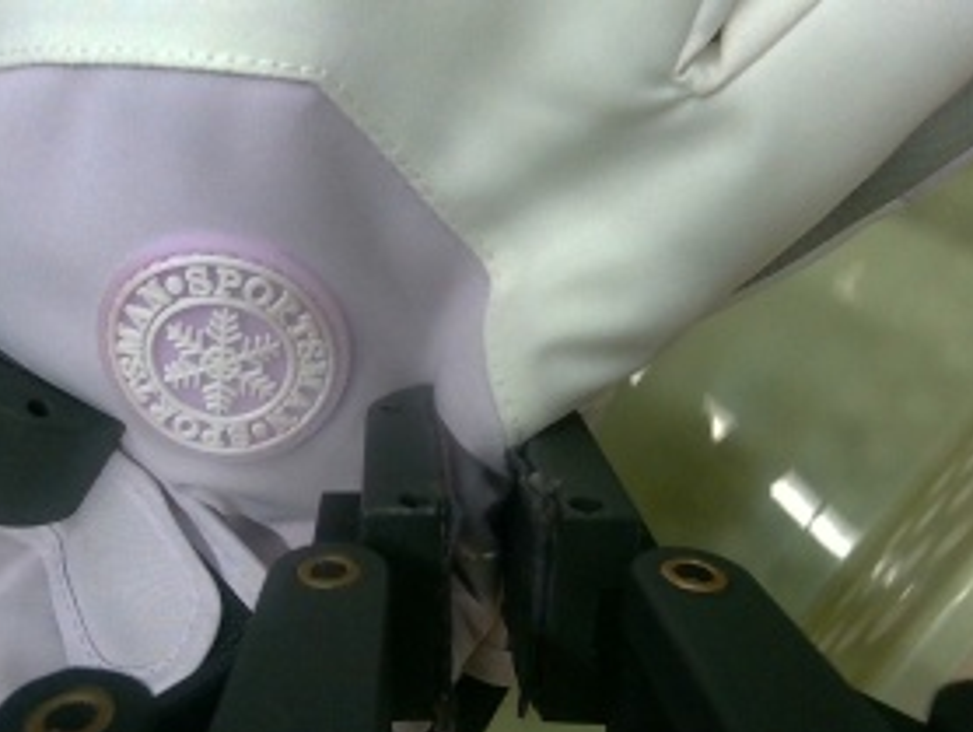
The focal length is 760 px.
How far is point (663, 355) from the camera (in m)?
0.194
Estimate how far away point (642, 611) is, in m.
0.068
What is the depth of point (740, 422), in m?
0.183
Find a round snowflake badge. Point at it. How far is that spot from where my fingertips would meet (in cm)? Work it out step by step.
Where the fingertips would meet: pixel (450, 464), depth ≈ 11.2 cm
Round snowflake badge: pixel (222, 355), depth ≈ 9.3 cm
Ahead = object depth − fingertip depth = 9.3 − 11.2 = -1.9 cm
Right of the fingertips ≈ -2.9 cm
Down from the fingertips ≈ -1.4 cm
Total distance = √(ahead² + right² + down²) = √((-1.9)² + (-2.9)² + (-1.4)²) = 3.7 cm
